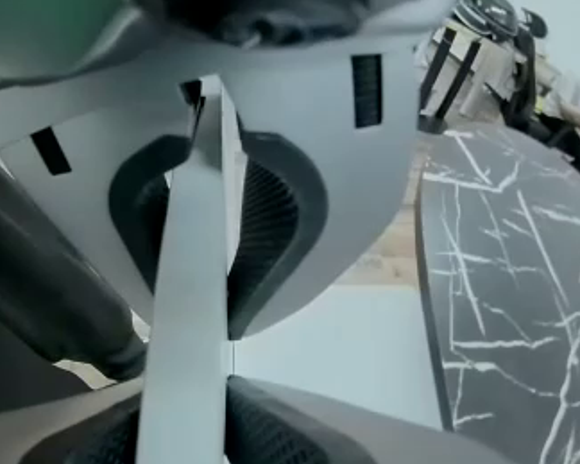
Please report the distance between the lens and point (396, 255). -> 120.0 centimeters
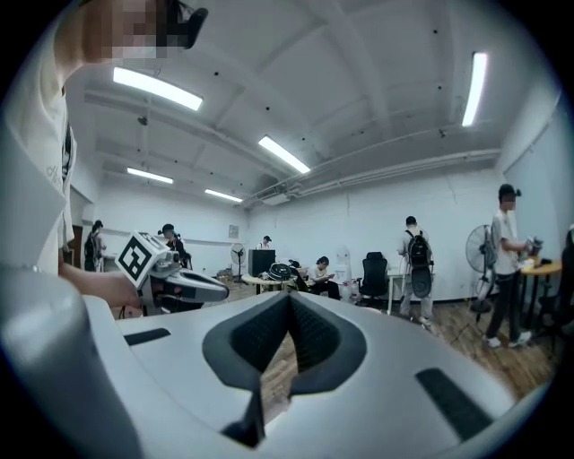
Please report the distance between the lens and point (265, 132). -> 247.9 centimeters
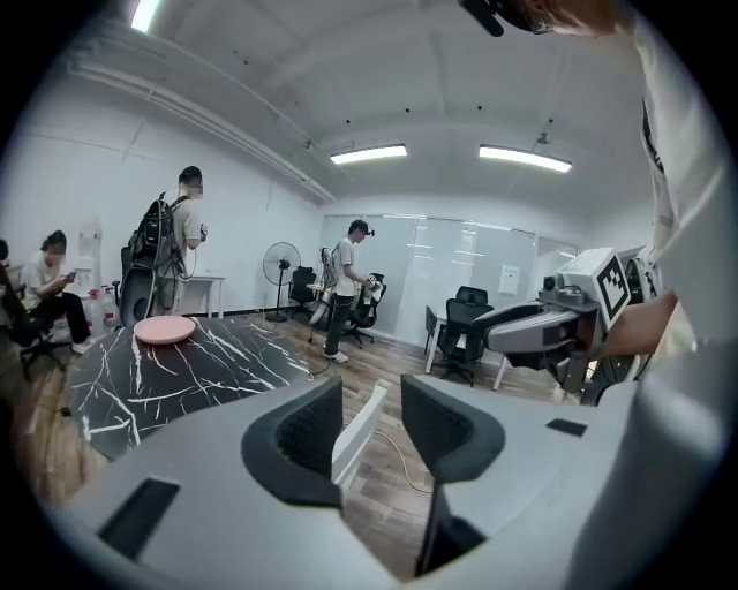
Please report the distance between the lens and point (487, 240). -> 252.3 centimeters
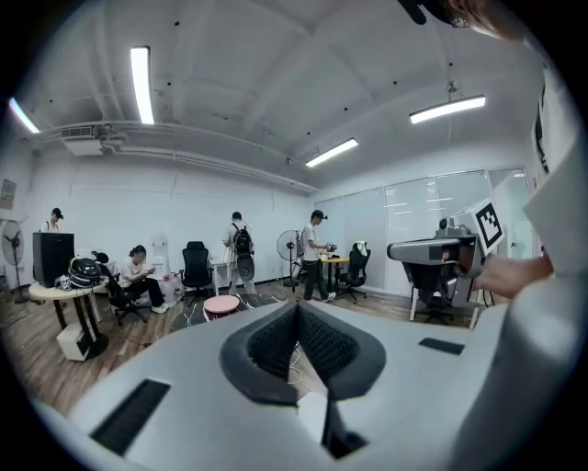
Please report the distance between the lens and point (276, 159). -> 353.2 centimeters
